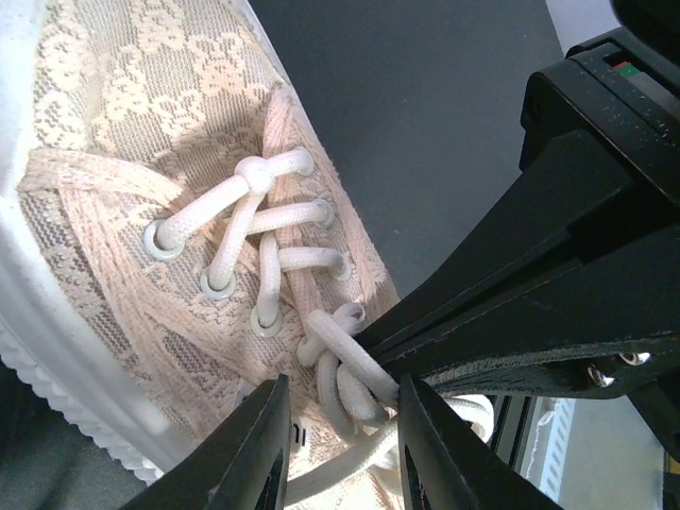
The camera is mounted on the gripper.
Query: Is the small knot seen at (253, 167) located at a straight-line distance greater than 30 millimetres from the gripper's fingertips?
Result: Yes
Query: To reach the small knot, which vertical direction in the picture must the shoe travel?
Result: up
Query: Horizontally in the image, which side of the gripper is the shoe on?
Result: left
